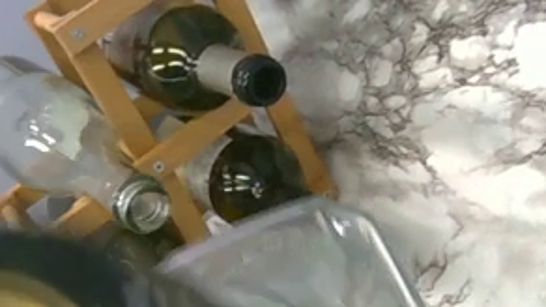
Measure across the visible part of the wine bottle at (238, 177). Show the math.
True size ≈ 7.5 cm
Opposite edges: (199, 197), (290, 152)
Size in pixels = sqrt((290 - 199)^2 + (197 - 152)^2) = 102 px
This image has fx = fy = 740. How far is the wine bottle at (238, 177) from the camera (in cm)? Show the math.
Distance = focal length * true size / size in pixels = 740 * 7.5 / 102 = 54.4 cm
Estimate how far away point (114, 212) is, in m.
0.41
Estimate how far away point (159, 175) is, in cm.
51.8
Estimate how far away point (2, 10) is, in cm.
73.2
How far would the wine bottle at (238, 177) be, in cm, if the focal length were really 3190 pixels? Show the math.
Distance = focal length * true size / size in pixels = 3190 * 7.5 / 102 = 234.6 cm
